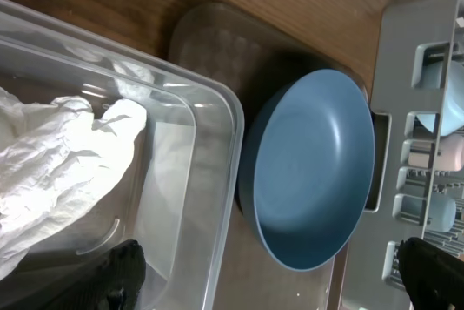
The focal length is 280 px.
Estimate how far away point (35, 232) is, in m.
0.155
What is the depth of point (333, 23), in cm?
34.7
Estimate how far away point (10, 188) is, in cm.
12.3
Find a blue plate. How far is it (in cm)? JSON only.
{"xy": [307, 167], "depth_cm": 33.8}
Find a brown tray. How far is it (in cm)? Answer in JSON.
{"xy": [228, 47], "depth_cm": 24.3}
